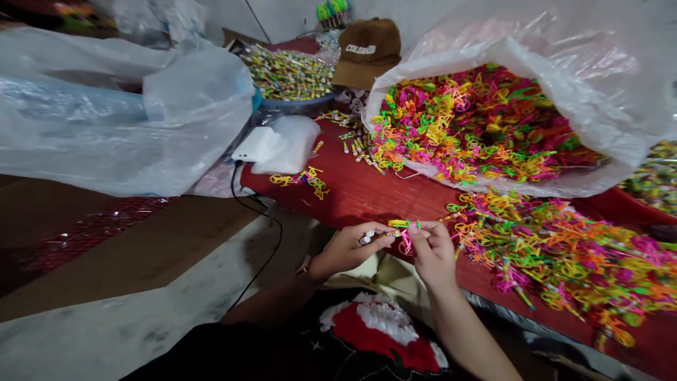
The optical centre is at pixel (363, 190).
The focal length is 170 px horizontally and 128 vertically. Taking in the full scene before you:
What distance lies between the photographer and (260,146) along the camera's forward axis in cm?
45.0

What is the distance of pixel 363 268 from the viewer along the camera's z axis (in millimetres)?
439

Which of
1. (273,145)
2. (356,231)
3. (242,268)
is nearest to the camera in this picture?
(356,231)

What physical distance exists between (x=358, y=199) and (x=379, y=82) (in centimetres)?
34.9

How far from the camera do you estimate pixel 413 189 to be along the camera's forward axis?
0.461 metres

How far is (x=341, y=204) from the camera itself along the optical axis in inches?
16.44

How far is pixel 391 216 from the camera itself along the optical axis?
1.358 feet

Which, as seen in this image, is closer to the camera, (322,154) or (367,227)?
(367,227)

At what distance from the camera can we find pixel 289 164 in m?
0.433

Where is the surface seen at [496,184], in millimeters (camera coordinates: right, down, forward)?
(367, -22, 457)

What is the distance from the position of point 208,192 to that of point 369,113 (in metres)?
0.484

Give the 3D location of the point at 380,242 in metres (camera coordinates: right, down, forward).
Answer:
(0.029, 0.111, 0.269)

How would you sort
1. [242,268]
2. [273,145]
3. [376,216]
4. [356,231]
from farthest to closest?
[242,268] → [273,145] → [376,216] → [356,231]

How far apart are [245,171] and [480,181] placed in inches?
25.23

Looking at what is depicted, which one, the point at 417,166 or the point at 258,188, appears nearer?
the point at 258,188

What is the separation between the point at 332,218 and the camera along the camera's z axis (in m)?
0.401

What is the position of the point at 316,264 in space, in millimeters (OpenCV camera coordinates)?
(-74, 155, 263)

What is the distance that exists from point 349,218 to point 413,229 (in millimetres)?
176

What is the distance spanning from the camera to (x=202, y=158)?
0.358m

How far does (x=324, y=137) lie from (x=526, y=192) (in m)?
0.605

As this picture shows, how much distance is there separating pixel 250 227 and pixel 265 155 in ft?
2.271

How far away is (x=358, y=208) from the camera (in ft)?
1.356
